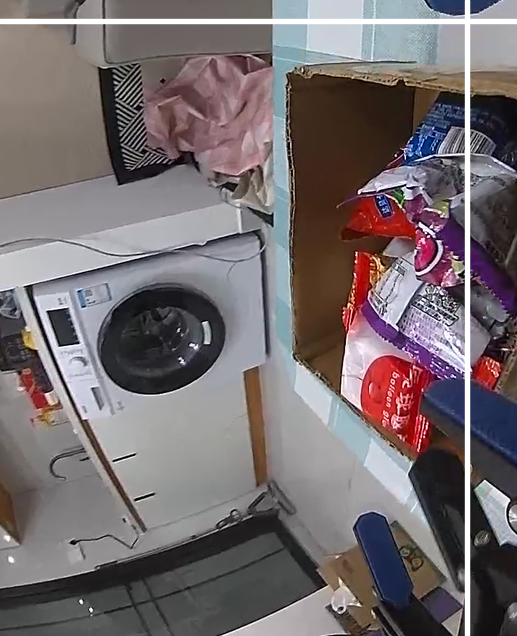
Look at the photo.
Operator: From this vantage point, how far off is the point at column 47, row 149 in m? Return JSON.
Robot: {"estimate_m": 1.54}
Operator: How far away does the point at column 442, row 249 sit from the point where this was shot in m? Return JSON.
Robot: {"estimate_m": 0.17}
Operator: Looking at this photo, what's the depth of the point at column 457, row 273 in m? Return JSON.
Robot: {"estimate_m": 0.16}
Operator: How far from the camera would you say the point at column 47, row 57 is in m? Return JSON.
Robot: {"estimate_m": 1.33}
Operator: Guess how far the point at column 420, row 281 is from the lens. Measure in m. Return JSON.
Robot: {"estimate_m": 0.18}
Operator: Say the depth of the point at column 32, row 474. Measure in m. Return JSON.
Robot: {"estimate_m": 2.44}
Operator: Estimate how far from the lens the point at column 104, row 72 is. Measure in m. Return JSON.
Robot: {"estimate_m": 1.45}
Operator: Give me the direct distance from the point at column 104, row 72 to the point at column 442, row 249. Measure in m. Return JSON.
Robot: {"estimate_m": 1.70}
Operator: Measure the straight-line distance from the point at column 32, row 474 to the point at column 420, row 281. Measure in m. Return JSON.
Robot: {"estimate_m": 2.90}
